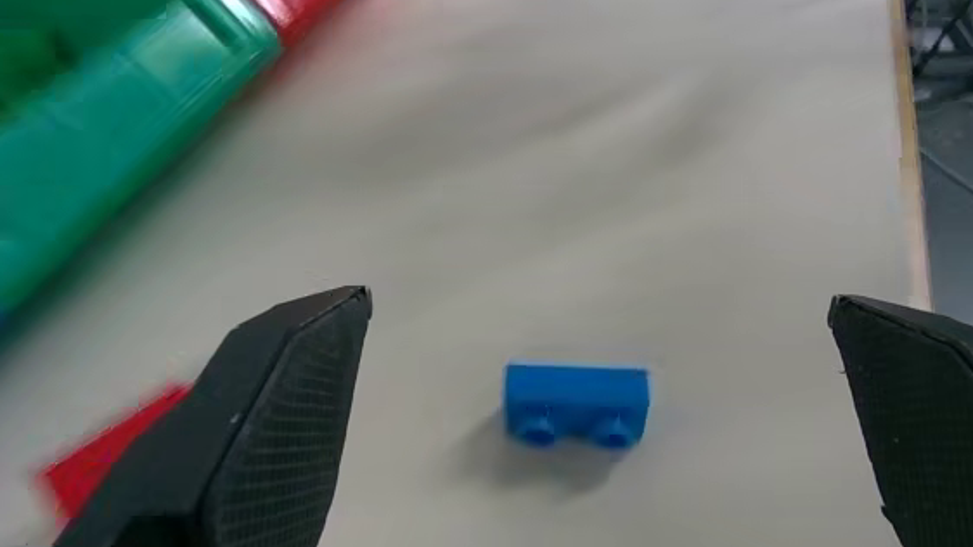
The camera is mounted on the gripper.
Find the blue block and give the pixel. If it isn't there, say none.

[575, 404]

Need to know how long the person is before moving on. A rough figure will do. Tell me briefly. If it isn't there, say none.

none

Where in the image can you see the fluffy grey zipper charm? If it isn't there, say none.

none

